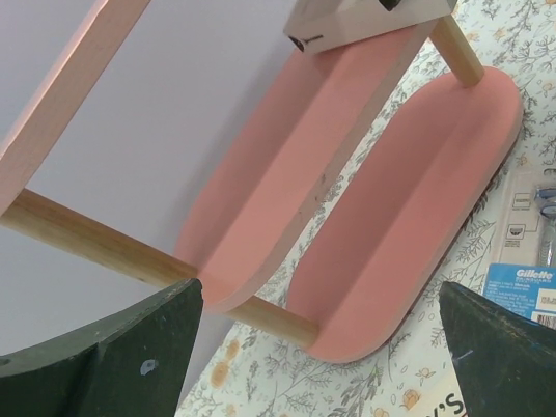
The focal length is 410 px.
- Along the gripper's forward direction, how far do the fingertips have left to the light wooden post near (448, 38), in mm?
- Estimated 359 millimetres.
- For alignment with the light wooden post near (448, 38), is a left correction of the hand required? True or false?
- false
